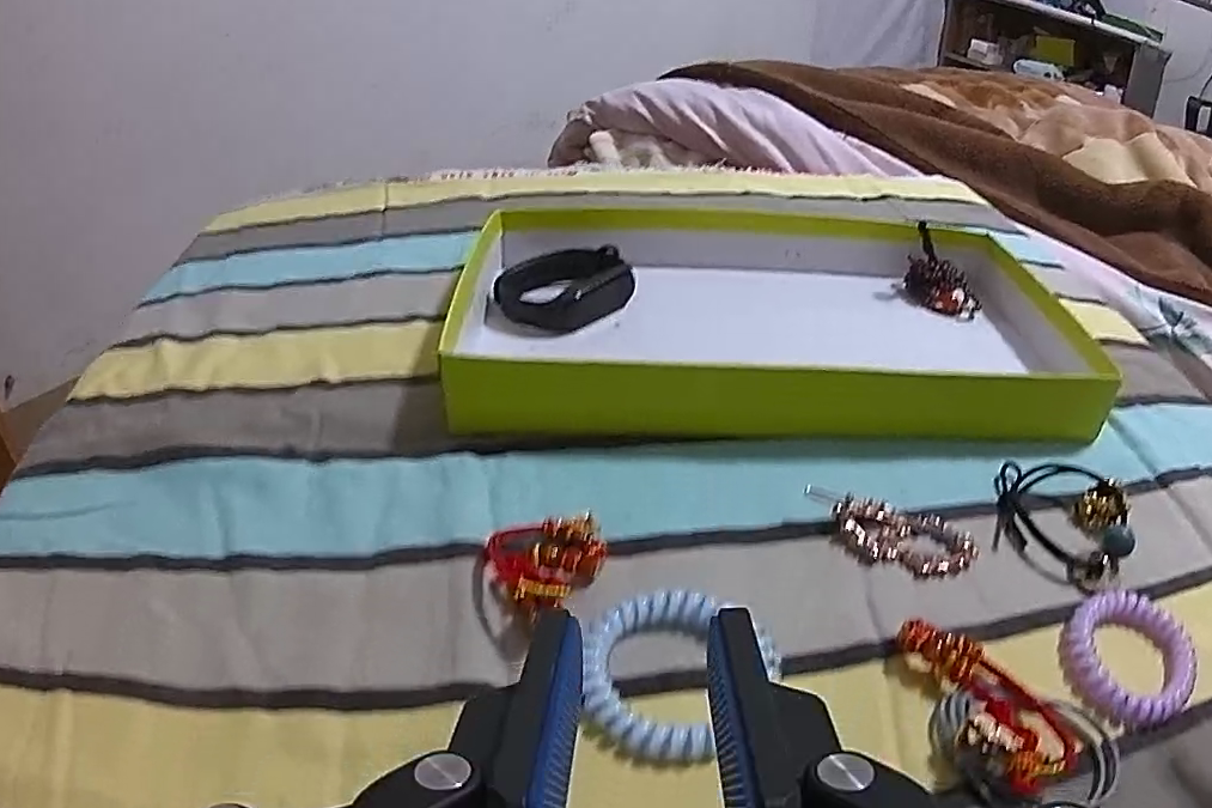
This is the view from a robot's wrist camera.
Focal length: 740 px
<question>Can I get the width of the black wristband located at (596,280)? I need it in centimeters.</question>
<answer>6.3</answer>
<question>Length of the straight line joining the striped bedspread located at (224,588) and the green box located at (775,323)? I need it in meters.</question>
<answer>0.264</answer>
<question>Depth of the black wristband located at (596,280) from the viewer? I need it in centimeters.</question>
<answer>32.9</answer>
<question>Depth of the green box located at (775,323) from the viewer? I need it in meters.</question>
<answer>0.347</answer>
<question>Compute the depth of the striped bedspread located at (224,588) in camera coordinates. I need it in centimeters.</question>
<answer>20.4</answer>
